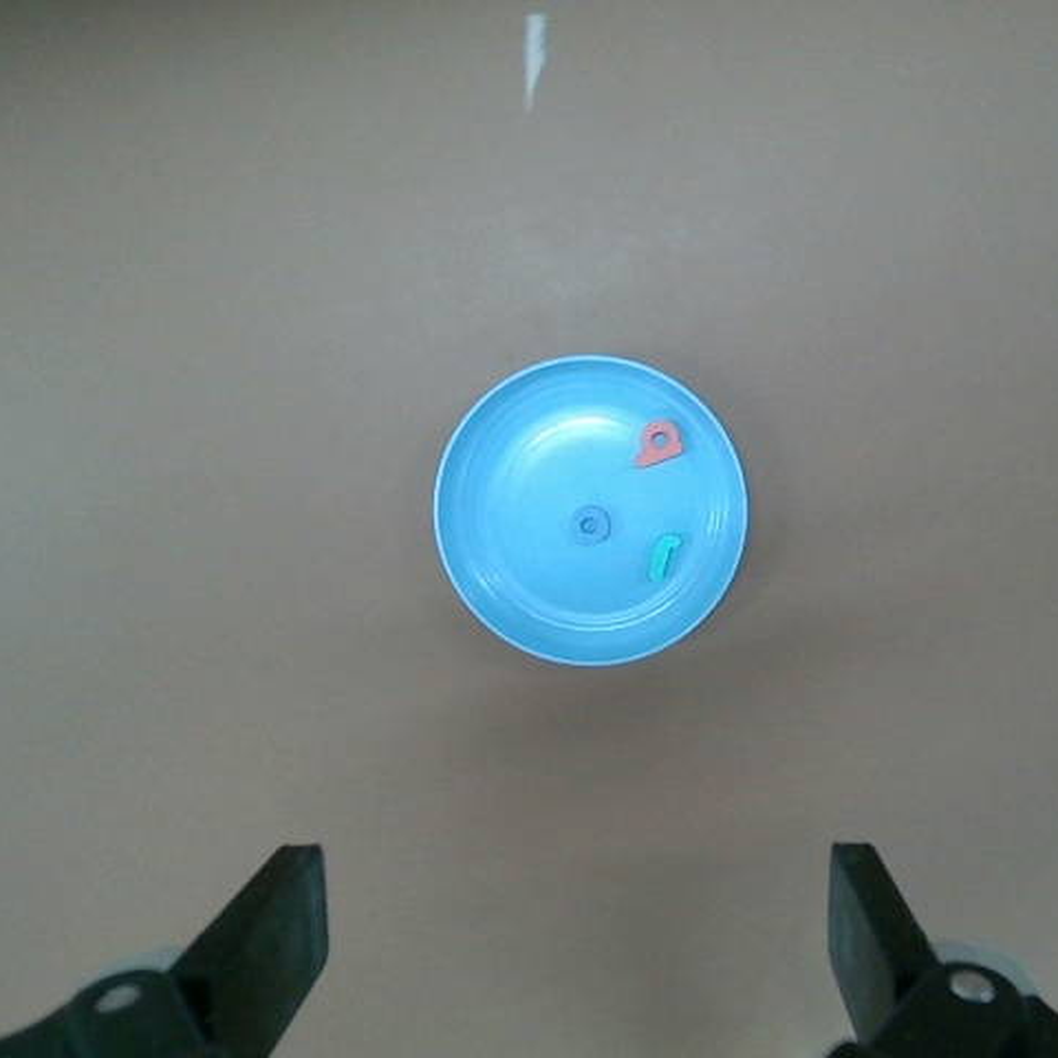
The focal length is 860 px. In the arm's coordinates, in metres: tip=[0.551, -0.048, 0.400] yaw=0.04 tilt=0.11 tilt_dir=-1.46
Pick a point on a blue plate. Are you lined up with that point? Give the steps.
Blue plate: pixel (591, 483)
Going straight down, the gripper lands at: (614, 512)
Error right in the image ~ -0.014 m
Error up in the image ~ 0.020 m
Image right, in the arm's axes = (cos(yaw), sin(yaw)) = (cos(0.04), sin(0.04)) = (0.999, 0.040)
Image up, in the arm's axes = (-sin(yaw), cos(yaw)) = (-0.040, 0.999)
Move = error right * image right + error up * image up = -0.014 * (0.999, 0.040) + 0.020 * (-0.040, 0.999) = (-0.015, 0.019) m
Target = tip + move = (0.551, -0.048) + (-0.015, 0.019) = (0.536, -0.029) m
Distance to move = sqrt((-0.015)**2 + 0.019**2) = 0.024 m
Lined up (within 0.02 m)? 0.024 >= 0.02, so no
